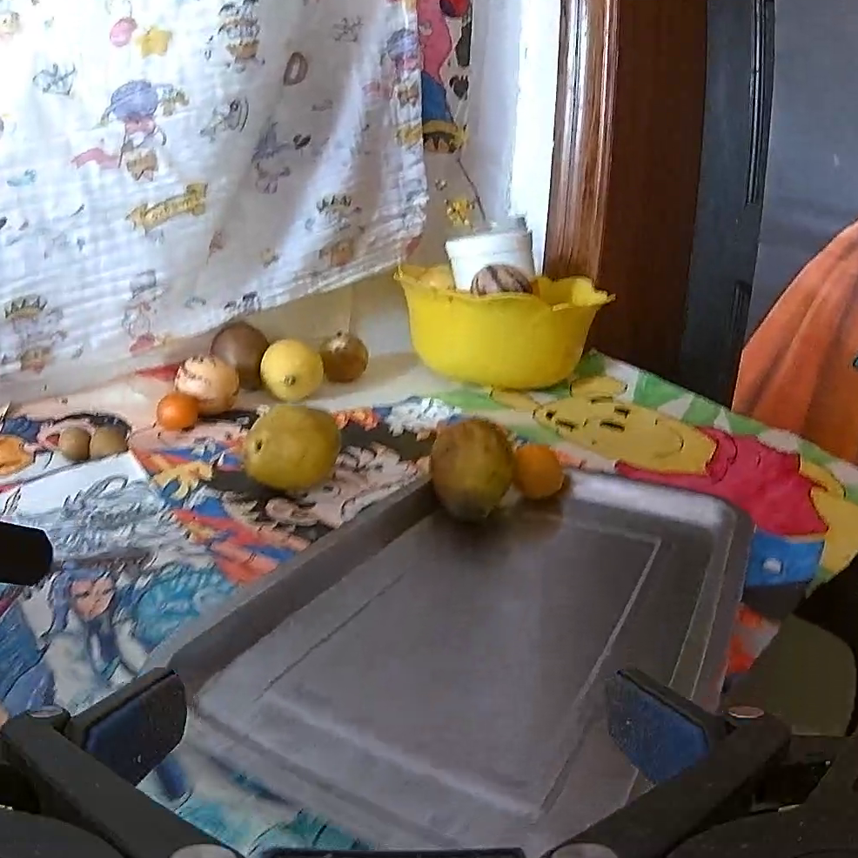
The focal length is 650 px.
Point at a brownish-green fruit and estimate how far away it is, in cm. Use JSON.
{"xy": [473, 468], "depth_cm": 36.2}
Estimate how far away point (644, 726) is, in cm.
10.5
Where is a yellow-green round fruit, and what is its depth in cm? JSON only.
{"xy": [293, 446], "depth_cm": 37.2}
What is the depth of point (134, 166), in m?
0.422
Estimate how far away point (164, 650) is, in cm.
24.6
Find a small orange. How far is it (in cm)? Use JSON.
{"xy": [539, 472], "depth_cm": 38.5}
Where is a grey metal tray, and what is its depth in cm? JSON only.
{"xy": [476, 614], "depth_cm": 29.5}
